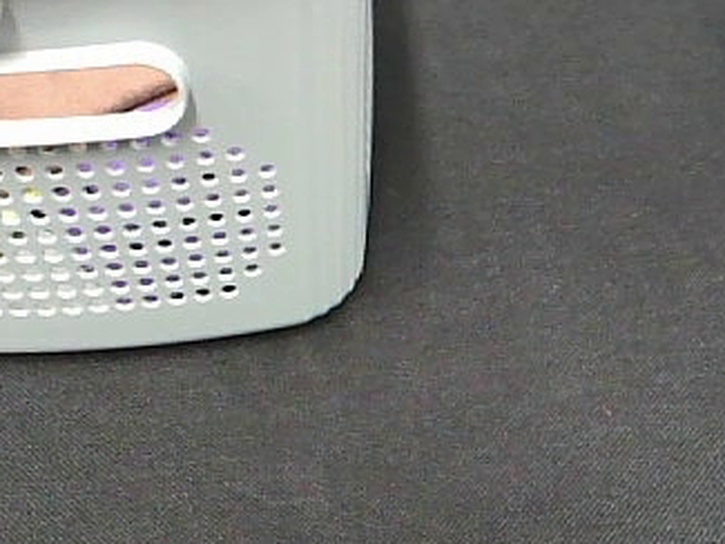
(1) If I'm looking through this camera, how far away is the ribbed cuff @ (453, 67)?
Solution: no ribbed cuff in this image
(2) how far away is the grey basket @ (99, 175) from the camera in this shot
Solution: 0.37 m
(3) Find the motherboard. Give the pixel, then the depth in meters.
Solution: not in this picture
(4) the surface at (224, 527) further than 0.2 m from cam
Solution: yes
